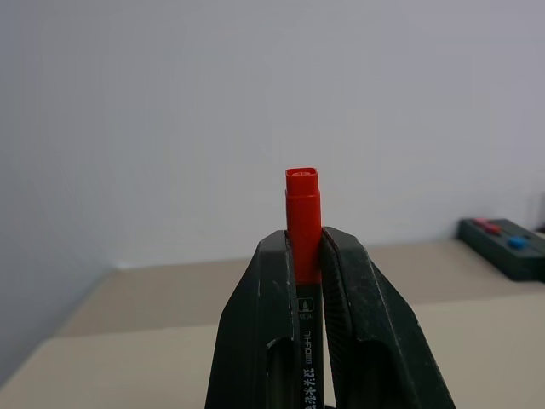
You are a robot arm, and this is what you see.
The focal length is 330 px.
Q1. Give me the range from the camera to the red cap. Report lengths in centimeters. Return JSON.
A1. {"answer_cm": 9.3}

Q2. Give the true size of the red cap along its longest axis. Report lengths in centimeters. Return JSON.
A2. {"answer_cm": 3.3}

